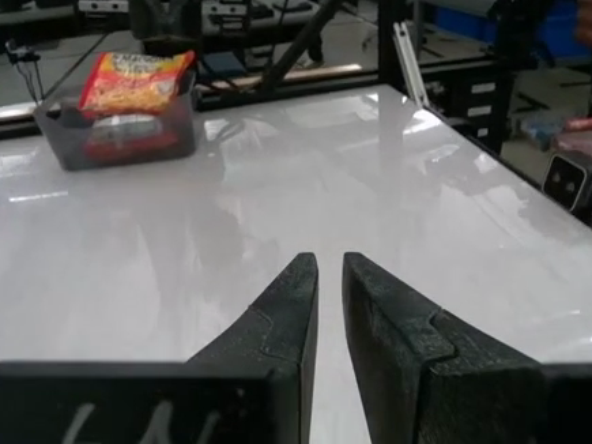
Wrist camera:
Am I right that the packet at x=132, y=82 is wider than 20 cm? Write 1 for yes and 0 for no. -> 0
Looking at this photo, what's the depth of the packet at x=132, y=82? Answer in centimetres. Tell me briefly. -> 59.2 cm from the camera.
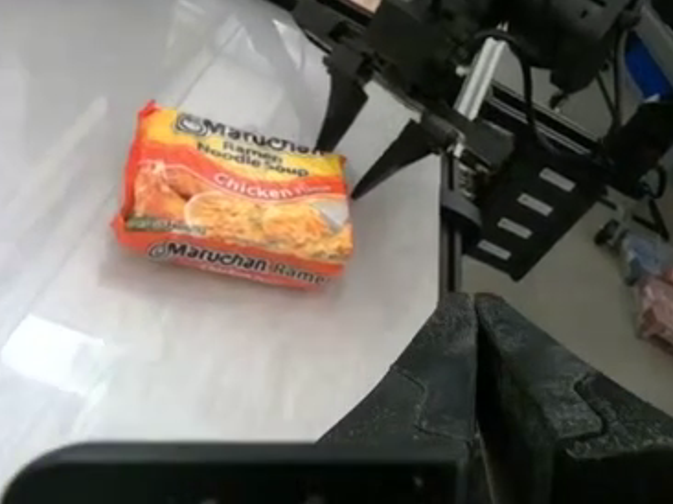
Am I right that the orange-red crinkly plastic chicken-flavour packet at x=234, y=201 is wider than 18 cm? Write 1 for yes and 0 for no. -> 0
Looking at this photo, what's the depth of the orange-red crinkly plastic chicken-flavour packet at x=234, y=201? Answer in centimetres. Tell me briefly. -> 33.1 cm from the camera.
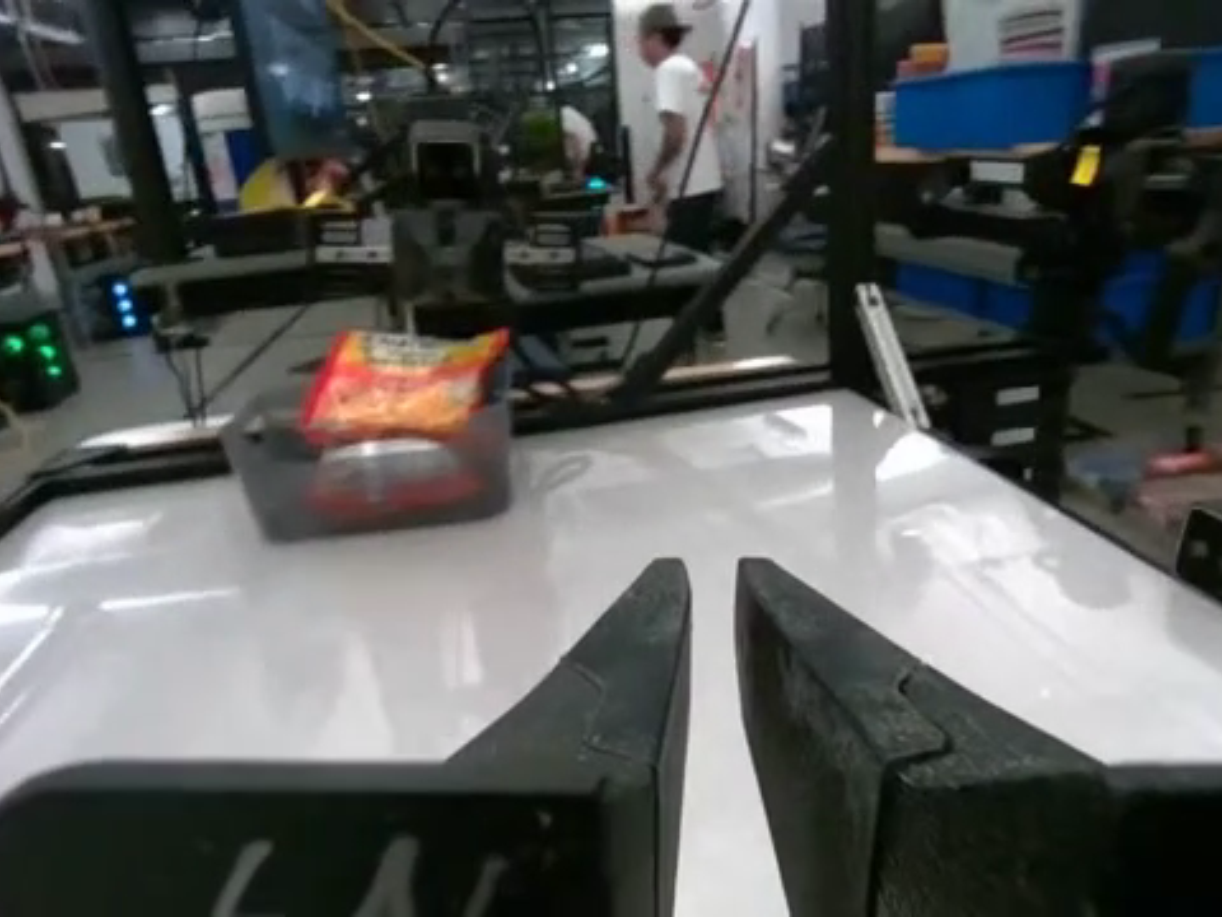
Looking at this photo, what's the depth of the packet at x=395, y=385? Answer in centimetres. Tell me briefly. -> 61.4 cm from the camera.
